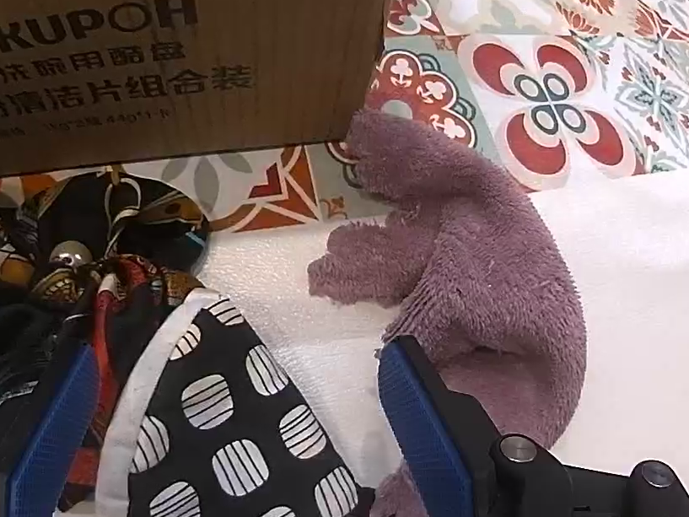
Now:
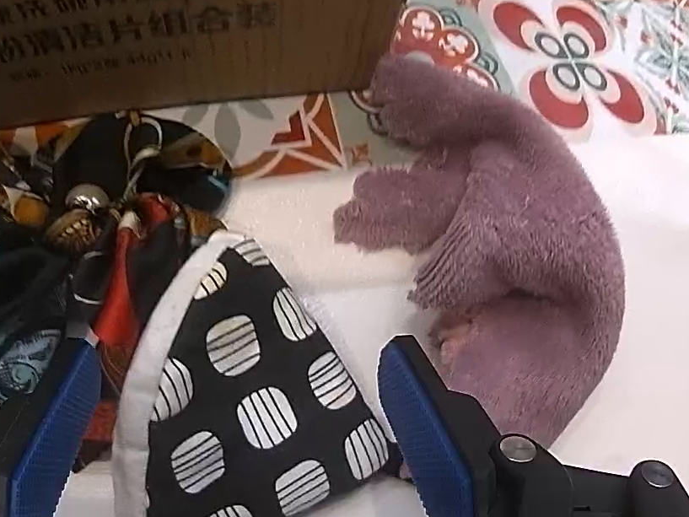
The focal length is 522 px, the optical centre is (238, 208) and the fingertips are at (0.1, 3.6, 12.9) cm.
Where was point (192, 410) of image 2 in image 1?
[169, 462]
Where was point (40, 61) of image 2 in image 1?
[23, 120]
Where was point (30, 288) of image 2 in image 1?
[18, 342]
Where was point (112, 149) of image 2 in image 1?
[94, 208]
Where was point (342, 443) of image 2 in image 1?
[312, 490]
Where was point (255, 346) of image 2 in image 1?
[228, 402]
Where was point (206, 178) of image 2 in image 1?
[184, 234]
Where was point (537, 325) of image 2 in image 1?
[501, 380]
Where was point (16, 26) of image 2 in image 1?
out of view
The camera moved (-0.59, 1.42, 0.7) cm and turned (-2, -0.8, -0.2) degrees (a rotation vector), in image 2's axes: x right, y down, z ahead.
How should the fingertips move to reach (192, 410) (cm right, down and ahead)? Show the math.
In image 1: (169, 462)
Lens distortion: too large to triangulate
Estimated depth ≈ 13.5 cm
Right of the camera ≈ -1.3 cm
Down from the camera ≈ 5.5 cm
From the fingertips = (right, down, depth) - fingertips = (-1.3, 5.5, 13.5) - (0.1, 3.6, 12.9) = (-1.4, 1.9, 0.6) cm
Would the fingertips close on that exact spot? no
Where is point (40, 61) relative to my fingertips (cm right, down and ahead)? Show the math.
In image 1: (23, 120)
Lens distortion: too large to triangulate
Estimated depth ≈ 18.3 cm
Right of the camera ≈ -7.5 cm
Down from the camera ≈ -5.6 cm
From the fingertips = (right, down, depth) - fingertips = (-7.5, -5.6, 18.3) - (0.1, 3.6, 12.9) = (-7.6, -9.2, 5.4) cm
Would the fingertips close on that exact spot? no
